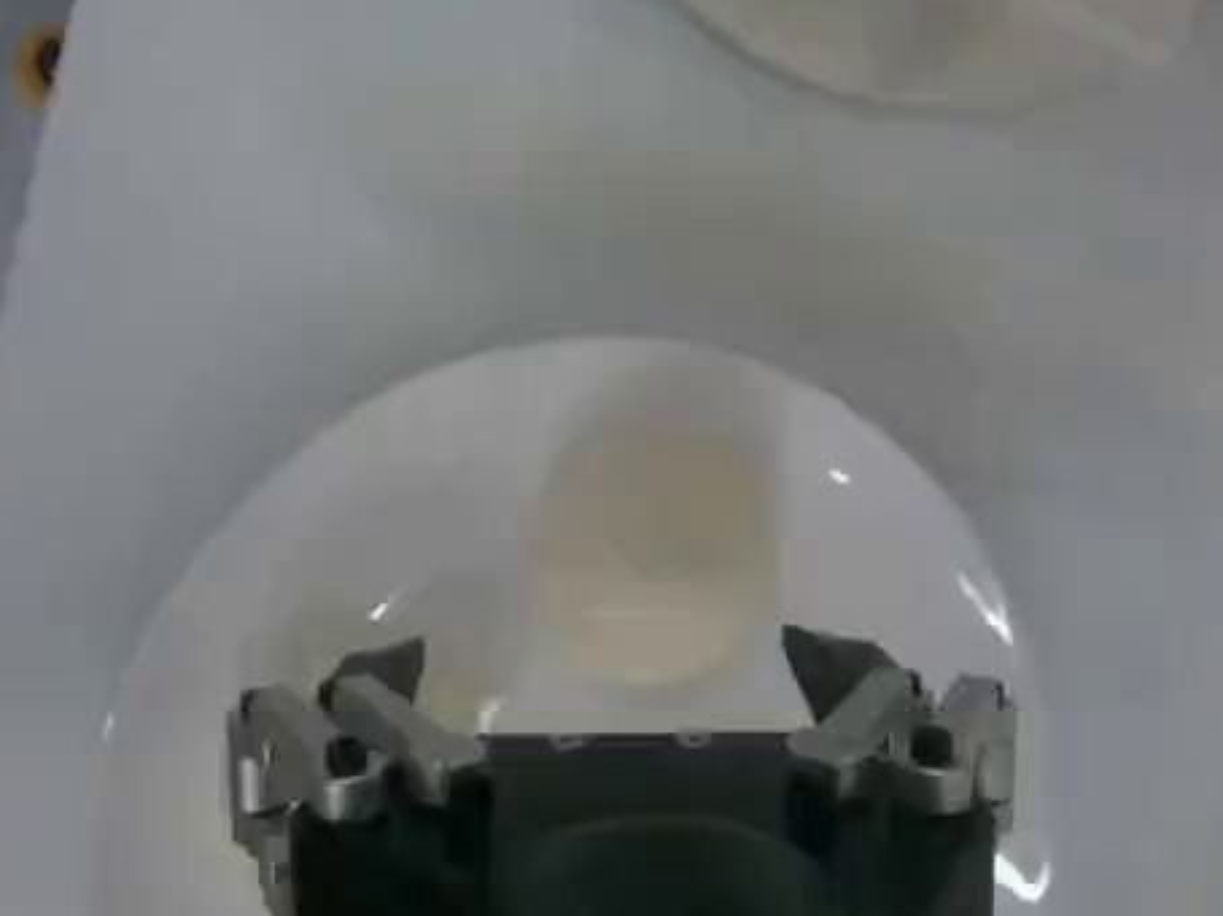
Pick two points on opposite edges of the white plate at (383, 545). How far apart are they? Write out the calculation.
Physical span ≈ 28.9 cm
Edges: (149, 633), (1016, 633)
Apparent span = 1016 - 149 = 867 px
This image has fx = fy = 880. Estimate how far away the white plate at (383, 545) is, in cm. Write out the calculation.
Depth = focal length · physical span / apparent span = 880 · 28.9 / 867 = 29.3 cm
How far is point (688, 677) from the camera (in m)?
0.30
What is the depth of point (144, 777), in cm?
25.1
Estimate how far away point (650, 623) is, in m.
0.29
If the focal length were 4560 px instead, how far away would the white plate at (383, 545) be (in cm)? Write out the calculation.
Depth = focal length · physical span / apparent span = 4560 · 28.9 / 867 = 152.0 cm
